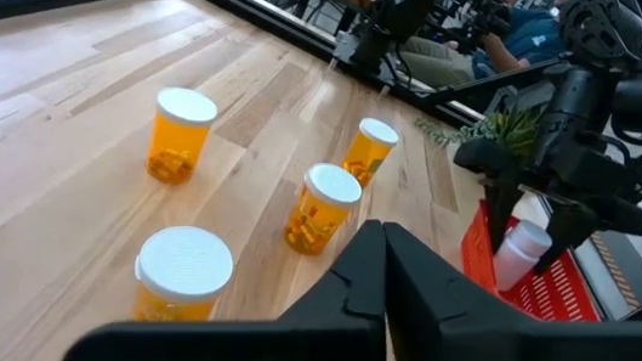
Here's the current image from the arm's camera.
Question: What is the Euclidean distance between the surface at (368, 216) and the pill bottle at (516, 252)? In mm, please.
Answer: approx 148 mm

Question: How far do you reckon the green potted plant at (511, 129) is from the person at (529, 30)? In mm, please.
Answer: Close to 1607 mm.

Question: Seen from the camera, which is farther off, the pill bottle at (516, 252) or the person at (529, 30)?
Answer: That would be the person.

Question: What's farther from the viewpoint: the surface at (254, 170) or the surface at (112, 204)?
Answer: The surface at (254, 170) is the more distant one.

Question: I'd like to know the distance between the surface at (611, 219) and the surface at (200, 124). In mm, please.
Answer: Just about 377 mm.

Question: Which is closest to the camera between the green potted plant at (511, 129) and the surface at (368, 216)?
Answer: the surface at (368, 216)

